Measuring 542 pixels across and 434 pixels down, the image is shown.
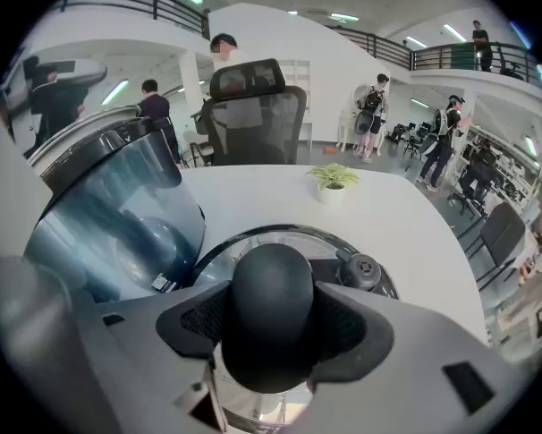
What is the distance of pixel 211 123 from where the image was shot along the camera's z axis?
0.597 metres

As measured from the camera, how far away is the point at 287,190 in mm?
307

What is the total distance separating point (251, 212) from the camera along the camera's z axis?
10.40 inches

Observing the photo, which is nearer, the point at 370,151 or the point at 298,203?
the point at 298,203

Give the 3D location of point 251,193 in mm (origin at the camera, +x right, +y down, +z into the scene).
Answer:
(-45, -54, 310)

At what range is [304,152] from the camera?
105.71 inches

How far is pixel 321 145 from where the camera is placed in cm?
294.9

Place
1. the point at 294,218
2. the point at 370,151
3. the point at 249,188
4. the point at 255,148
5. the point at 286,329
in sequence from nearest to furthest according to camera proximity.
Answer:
the point at 286,329 < the point at 294,218 < the point at 249,188 < the point at 255,148 < the point at 370,151

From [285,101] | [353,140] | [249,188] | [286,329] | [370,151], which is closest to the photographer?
[286,329]

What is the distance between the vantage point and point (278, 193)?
301mm

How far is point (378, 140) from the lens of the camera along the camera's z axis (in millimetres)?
2489

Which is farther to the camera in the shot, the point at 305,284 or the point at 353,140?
the point at 353,140

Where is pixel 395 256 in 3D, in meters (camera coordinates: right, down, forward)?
(0.197, 0.063, 0.164)

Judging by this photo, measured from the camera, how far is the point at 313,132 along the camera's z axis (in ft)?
9.452

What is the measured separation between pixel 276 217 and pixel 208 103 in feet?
2.423

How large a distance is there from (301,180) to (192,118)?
8.666 feet

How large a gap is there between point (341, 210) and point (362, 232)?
2.32 inches

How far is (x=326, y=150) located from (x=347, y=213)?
3052mm

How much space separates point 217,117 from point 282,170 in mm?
526

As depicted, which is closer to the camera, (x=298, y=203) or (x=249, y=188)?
(x=298, y=203)

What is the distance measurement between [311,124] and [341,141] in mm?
932

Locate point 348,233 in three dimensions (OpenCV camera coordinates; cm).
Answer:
(12.9, 2.7, 20.7)

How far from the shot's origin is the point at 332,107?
241.3 centimetres
